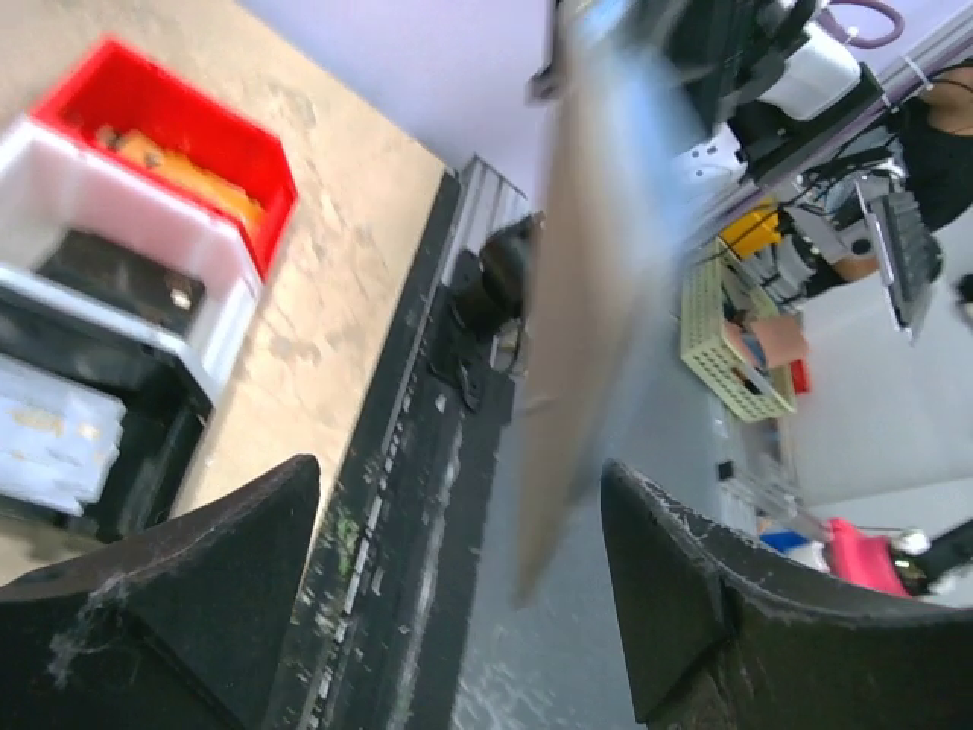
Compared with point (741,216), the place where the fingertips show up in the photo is lower.
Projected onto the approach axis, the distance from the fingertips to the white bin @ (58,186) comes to 28.9cm.
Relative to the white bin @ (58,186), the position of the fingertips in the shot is lower.
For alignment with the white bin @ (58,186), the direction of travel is left.
